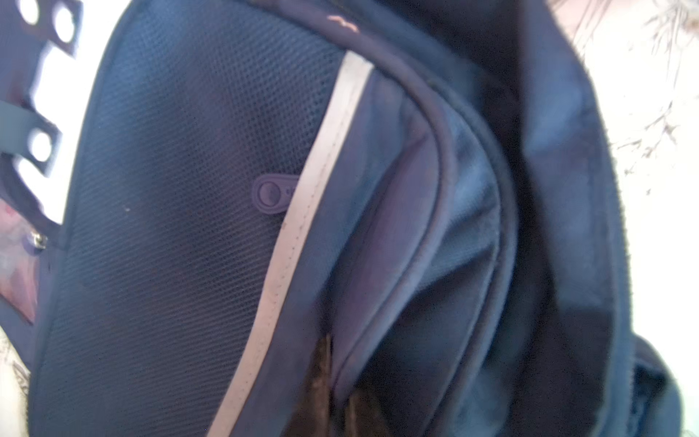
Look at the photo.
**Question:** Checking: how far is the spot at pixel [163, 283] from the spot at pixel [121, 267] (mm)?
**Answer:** 22

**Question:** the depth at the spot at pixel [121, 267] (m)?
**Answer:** 0.108

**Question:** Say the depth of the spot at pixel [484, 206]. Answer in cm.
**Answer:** 6.7

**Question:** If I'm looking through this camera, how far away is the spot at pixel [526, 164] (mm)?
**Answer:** 64

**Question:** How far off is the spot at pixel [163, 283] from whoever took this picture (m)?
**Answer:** 0.105

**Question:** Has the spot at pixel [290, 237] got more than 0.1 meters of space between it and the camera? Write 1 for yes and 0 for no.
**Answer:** 0

